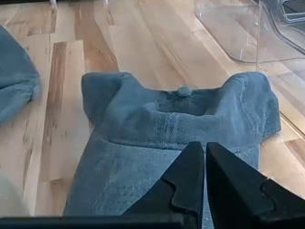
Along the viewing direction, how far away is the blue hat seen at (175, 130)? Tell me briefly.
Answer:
About 21.6 cm from the camera.
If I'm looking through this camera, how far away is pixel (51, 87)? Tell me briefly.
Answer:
37.3 cm from the camera.
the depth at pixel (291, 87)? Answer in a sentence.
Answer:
The depth is 35.0 cm.
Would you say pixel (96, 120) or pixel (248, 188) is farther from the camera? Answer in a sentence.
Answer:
Pixel (96, 120) is the more distant one.
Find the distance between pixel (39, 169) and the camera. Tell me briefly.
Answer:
Maybe 27.2 cm.
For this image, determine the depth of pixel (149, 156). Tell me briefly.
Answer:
Estimated at 20.9 cm.
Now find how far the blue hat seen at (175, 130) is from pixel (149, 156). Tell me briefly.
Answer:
About 2.6 cm, straight-line.
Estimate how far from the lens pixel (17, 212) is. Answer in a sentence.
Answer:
I'd estimate 23.0 cm.
